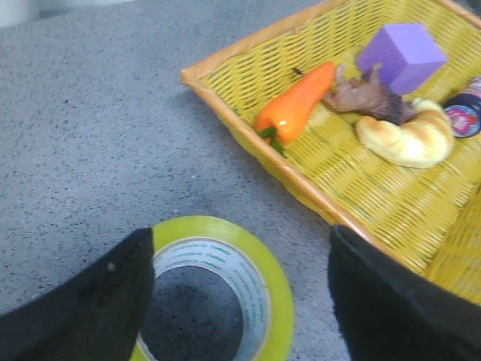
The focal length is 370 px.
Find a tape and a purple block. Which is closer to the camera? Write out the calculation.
Tape: pixel (211, 244), depth ≈ 24.6 cm
Purple block: pixel (406, 49), depth ≈ 40.3 cm
Compare the depths: 24.6 < 40.3
Answer: tape
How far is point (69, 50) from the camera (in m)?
0.352
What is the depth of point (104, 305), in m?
0.074
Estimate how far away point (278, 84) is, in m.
0.386
